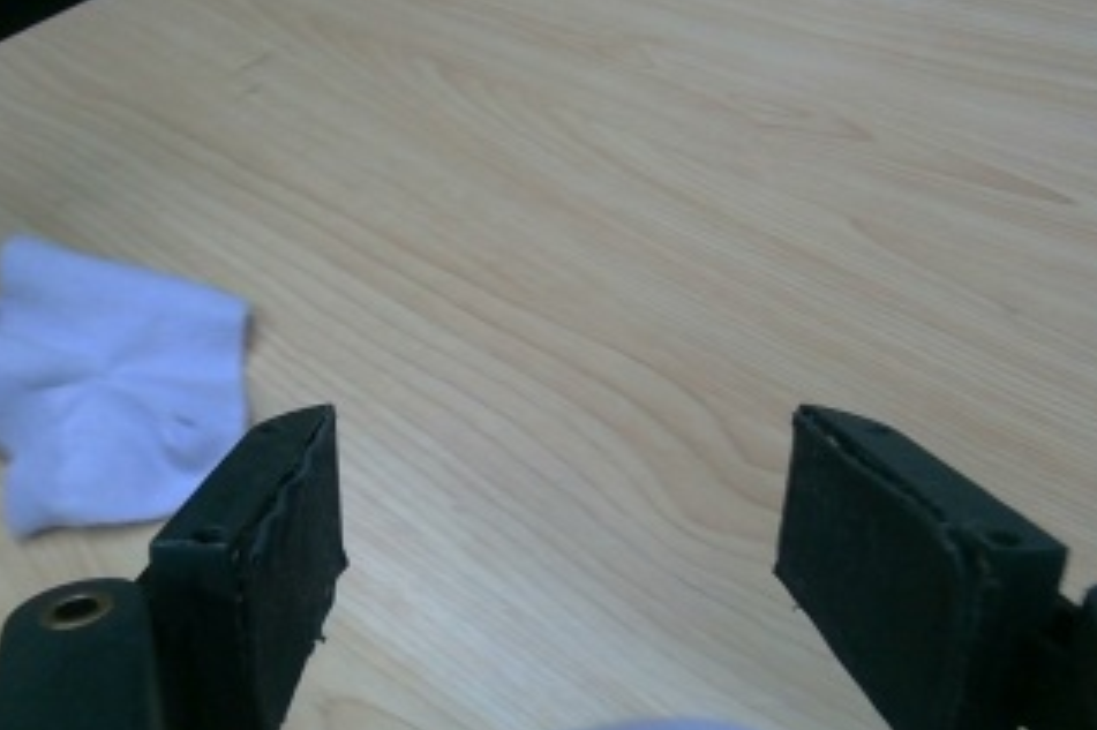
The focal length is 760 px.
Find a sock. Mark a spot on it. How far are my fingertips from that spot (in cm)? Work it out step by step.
Where the fingertips would meet: pixel (556, 451), depth ≈ 11.2 cm
Sock: pixel (84, 371), depth ≈ 23.2 cm
Forward = object depth − fingertip depth = 23.2 − 11.2 = 12.0 cm
Right of the fingertips ≈ -13.7 cm
Down from the fingertips ≈ -1.8 cm
Total distance = √(forward² + right² + down²) = √(12.0² + (-13.7)² + (-1.8)²) = 18.3 cm
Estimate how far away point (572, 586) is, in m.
0.189
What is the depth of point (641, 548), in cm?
19.4
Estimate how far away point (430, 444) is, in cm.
21.9
